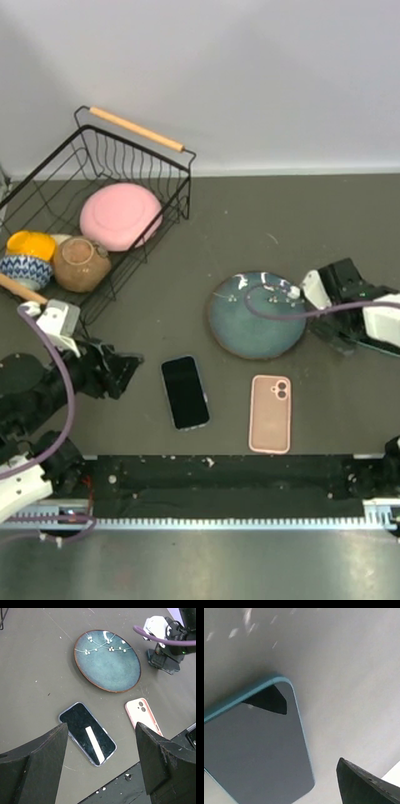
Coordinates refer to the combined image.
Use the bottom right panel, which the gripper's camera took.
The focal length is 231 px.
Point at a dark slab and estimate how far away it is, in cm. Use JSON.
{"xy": [254, 758], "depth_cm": 16.6}
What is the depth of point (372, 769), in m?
0.31
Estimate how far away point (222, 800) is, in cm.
18.4
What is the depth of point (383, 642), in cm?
17.0
